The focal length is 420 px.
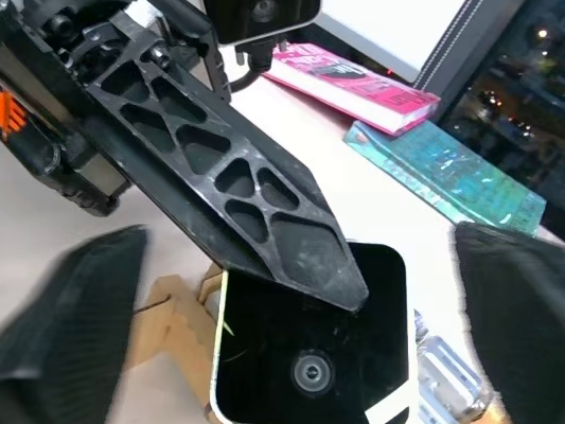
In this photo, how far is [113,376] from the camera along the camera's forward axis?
0.247ft

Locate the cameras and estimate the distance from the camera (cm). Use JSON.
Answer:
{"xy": [313, 363], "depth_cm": 9.6}

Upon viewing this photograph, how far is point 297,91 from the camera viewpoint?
0.588 metres

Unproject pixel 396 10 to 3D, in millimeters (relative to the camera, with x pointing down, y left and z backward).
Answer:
(-382, -216, -798)

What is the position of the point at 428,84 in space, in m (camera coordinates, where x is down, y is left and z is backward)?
(-0.242, -0.275, -0.804)

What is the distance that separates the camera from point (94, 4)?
0.102 meters

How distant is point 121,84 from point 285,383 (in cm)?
7.9

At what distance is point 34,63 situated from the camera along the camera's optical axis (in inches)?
3.25

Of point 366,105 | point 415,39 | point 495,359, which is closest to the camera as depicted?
point 495,359

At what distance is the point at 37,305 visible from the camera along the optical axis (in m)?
0.061

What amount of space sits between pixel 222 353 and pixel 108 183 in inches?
2.16

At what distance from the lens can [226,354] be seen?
0.097m

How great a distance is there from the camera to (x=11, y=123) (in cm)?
10.7

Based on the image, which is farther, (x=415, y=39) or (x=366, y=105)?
(x=415, y=39)

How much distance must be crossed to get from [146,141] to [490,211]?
0.474 m

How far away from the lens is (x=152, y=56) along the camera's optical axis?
3.94 inches

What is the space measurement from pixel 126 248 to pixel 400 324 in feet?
0.204

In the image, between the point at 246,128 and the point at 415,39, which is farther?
the point at 415,39
